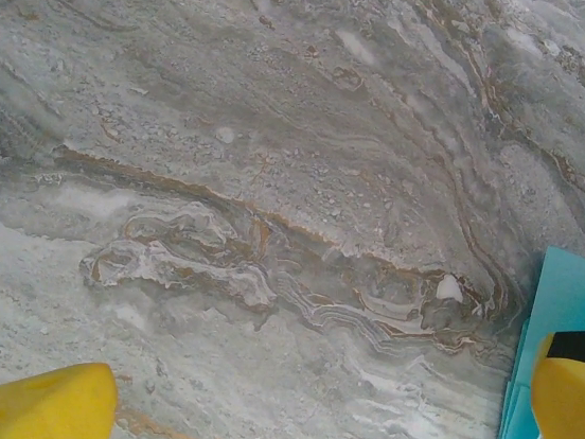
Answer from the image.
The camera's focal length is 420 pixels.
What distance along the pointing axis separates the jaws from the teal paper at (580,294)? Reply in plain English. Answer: 20 cm from the fingertips.
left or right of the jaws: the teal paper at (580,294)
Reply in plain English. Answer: Right, judging by the image.
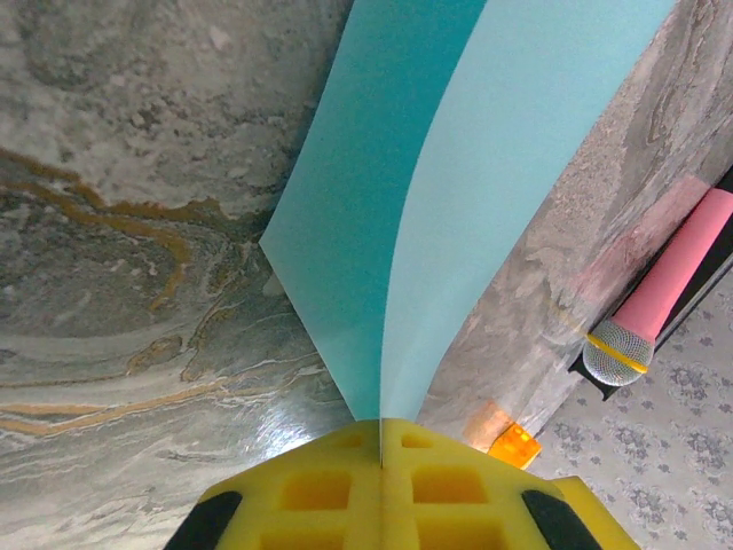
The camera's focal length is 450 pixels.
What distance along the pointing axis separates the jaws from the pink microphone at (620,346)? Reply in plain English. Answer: 24 cm from the fingertips.
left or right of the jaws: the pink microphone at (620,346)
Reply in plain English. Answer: Right, judging by the image.
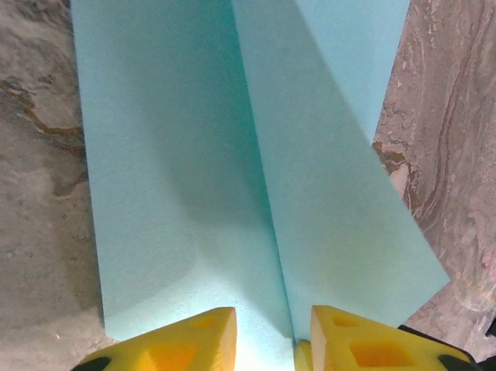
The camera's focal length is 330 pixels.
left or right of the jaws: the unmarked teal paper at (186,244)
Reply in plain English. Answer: Left, judging by the image.
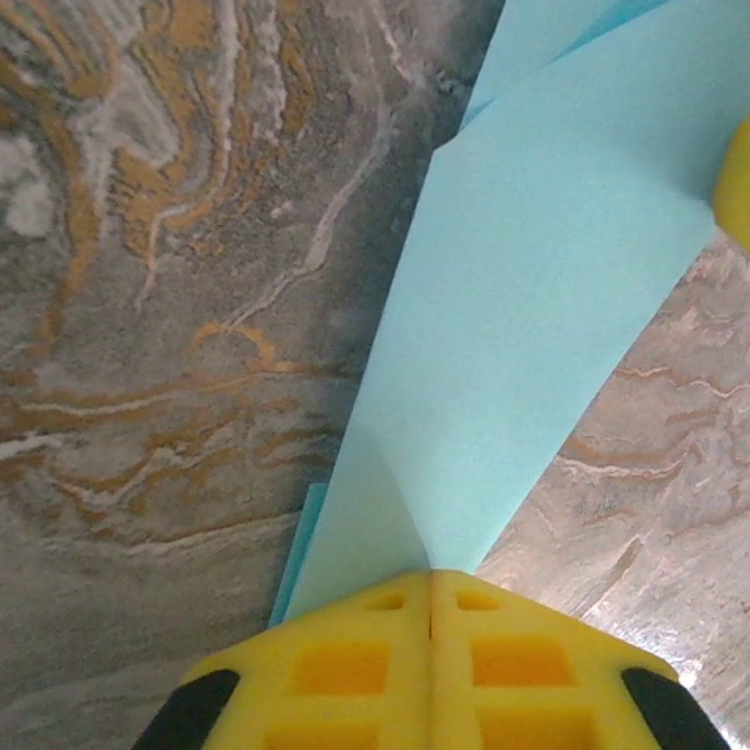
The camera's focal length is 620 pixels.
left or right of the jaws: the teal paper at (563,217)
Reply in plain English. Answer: Right, judging by the image.
